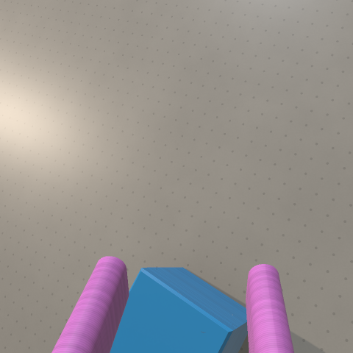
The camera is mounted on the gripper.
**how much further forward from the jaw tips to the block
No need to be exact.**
In the pointing direction, the distance still to close between the jaws and the block is 0.02 meters.

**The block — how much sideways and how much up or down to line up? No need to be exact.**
The lateral and vertical move bringing the gripper in line with the block is 0.01 meters to the left and 0.04 meters down.

